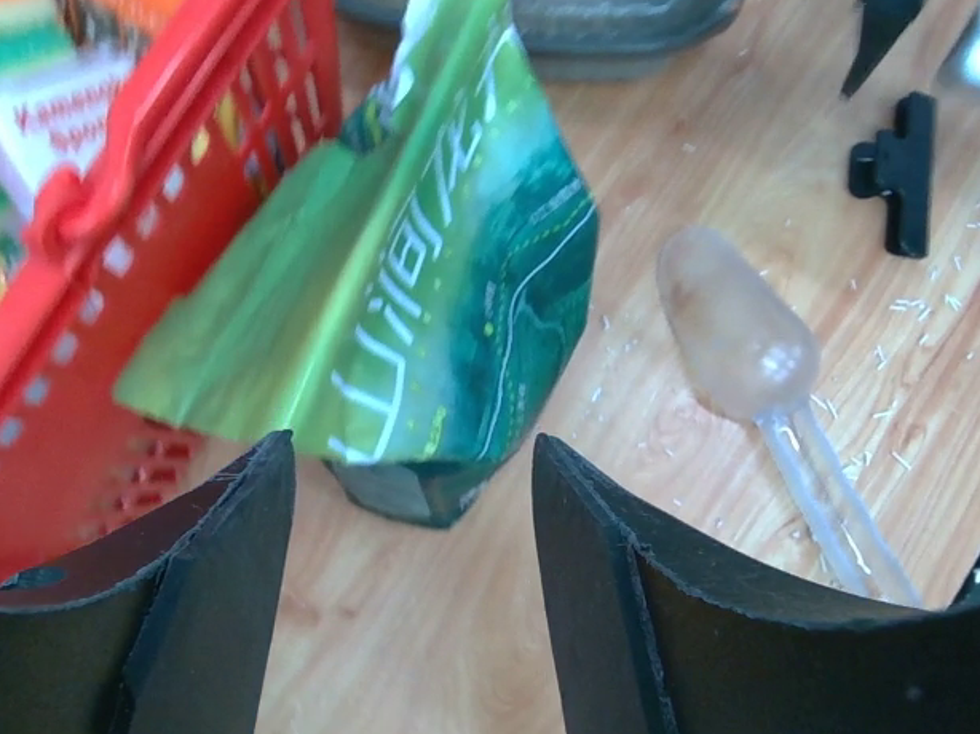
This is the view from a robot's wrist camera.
For the fingertips to be even with the packet near (x=374, y=331), the arm must advance 74 millimetres.
Distance from the claw tips to the black clip near (x=891, y=161) is estimated at 390 millimetres.
The left-right offset of the packet near (x=374, y=331) with respect to the end effector is 13 millimetres left.
